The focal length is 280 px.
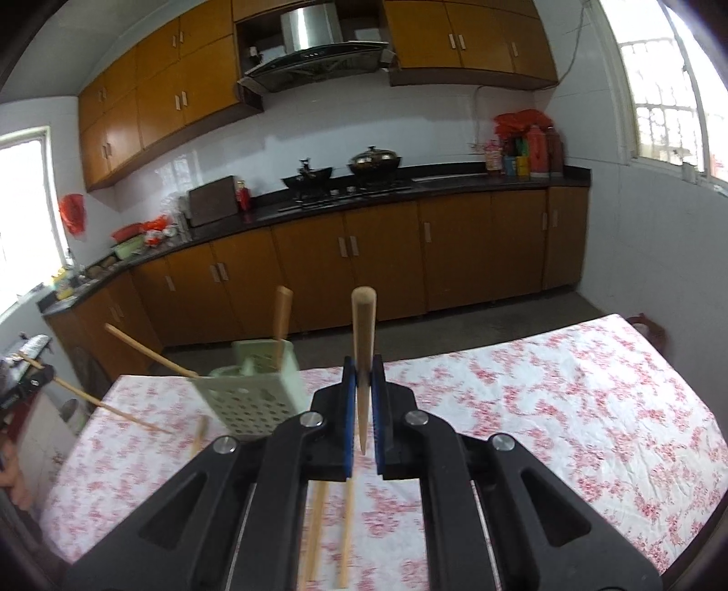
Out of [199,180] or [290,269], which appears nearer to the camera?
[290,269]

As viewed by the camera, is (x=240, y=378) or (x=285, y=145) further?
(x=285, y=145)

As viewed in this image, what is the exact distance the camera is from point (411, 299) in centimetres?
155.4

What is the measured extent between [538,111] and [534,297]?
4.434ft

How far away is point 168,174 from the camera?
1661 mm

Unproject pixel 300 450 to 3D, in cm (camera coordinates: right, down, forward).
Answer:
(-1.7, 4.1, 6.6)

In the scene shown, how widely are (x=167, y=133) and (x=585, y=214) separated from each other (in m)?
2.683

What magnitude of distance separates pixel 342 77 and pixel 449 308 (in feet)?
5.450

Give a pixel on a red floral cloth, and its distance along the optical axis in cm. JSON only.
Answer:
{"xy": [569, 409], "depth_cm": 29.1}

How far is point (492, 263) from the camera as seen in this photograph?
4.777ft

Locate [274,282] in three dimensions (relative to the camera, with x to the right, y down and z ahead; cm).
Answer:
(-48.7, -7.7, 148.1)

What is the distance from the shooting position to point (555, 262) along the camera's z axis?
1440 mm

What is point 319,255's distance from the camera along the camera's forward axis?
4.654 feet

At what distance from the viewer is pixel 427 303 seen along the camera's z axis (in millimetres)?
1571

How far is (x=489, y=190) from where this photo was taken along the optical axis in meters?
1.269

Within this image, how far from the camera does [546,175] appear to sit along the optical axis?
1.366 meters

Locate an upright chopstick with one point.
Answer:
[281, 318]

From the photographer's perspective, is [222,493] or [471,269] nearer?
[222,493]

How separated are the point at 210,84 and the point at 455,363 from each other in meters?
1.834
